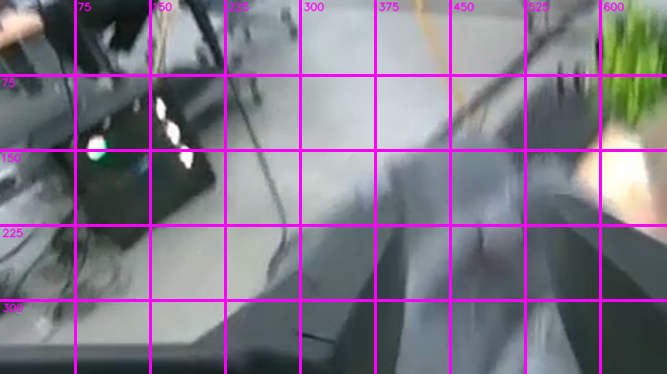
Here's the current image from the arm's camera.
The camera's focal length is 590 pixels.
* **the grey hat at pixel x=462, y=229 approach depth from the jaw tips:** 81 mm.
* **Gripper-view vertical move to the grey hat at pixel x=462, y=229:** Down.
